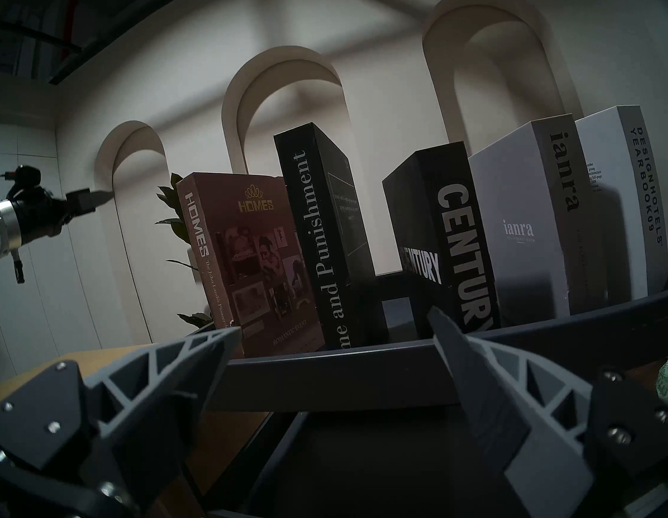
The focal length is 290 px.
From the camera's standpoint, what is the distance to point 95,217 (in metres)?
2.09

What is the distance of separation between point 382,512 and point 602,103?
2.08 metres

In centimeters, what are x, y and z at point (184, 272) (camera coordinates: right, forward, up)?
(-115.9, 218.2, -11.3)

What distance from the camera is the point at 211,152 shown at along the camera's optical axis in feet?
5.92

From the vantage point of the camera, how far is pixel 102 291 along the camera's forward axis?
217.6 centimetres

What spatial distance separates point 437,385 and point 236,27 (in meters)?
2.26

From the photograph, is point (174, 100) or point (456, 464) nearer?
point (456, 464)

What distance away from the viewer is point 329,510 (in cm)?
40.5

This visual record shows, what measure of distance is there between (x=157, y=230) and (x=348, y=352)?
94.70 inches

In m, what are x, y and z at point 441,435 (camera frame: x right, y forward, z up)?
(0.196, 0.496, -0.323)

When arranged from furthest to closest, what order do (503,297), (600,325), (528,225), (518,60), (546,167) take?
(518,60)
(503,297)
(528,225)
(546,167)
(600,325)

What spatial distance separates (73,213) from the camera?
1.267 feet

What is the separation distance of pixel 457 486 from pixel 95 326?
2.93 metres

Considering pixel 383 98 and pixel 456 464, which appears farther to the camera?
pixel 383 98

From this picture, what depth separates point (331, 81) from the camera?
176.7 centimetres

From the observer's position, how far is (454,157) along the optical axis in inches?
9.67

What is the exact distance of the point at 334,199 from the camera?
10.60 inches

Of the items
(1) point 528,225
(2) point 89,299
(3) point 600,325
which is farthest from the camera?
(2) point 89,299

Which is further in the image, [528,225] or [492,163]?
[492,163]

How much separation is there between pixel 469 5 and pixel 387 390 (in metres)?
2.25

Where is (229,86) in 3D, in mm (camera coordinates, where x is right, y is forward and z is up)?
(-670, 1729, 1102)

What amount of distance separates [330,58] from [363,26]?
0.883 feet

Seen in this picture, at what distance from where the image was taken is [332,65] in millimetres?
1573
